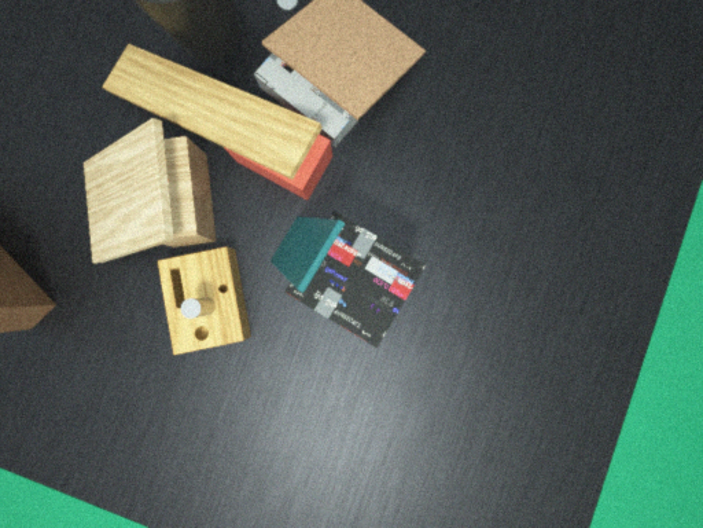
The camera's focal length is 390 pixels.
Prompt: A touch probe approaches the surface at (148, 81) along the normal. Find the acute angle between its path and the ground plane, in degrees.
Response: 74

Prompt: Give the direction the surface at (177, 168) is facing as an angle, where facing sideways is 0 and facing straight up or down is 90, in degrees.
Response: 90

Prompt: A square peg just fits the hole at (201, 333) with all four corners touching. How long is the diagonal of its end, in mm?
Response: 12

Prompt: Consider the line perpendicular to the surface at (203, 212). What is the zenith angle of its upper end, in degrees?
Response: 90

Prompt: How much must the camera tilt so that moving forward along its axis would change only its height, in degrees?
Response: 4

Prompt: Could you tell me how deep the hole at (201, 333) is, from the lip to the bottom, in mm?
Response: 14

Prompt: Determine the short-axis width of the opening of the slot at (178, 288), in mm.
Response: 8

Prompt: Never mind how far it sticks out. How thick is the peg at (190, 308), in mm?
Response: 15

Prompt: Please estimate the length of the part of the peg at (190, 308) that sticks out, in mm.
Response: 32

